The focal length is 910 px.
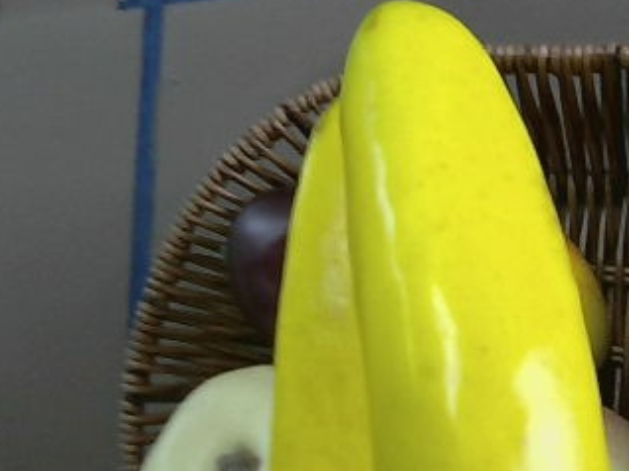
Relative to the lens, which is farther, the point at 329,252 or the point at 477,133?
the point at 329,252

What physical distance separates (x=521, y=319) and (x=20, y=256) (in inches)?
12.27

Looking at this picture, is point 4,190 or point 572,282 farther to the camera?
point 4,190

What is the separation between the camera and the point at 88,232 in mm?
391

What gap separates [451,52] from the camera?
159mm

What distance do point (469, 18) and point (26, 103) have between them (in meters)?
0.200

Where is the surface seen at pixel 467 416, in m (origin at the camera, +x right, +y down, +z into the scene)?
(0.022, 0.025, 0.129)

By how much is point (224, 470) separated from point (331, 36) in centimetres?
16.9

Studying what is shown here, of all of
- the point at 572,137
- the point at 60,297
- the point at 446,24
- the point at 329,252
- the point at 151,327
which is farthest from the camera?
the point at 60,297

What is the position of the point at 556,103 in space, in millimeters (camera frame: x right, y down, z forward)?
(75, -41, 277)

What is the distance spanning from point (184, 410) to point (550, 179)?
0.442 feet

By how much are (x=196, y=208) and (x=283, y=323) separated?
5.00 inches

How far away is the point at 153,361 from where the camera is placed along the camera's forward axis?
32.5cm

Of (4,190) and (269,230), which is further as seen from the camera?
(4,190)

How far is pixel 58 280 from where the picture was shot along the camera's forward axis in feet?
1.301

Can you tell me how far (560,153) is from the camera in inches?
11.34

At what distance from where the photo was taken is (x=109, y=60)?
392mm

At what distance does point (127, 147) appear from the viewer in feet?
1.265

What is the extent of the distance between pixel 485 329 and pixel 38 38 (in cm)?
32.7

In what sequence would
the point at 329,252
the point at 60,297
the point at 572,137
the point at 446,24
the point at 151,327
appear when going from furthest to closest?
the point at 60,297
the point at 151,327
the point at 572,137
the point at 329,252
the point at 446,24

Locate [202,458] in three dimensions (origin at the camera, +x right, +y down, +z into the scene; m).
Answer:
(-0.030, 0.060, 0.260)

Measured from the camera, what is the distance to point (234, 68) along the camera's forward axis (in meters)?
0.366

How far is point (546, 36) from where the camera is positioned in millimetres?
313
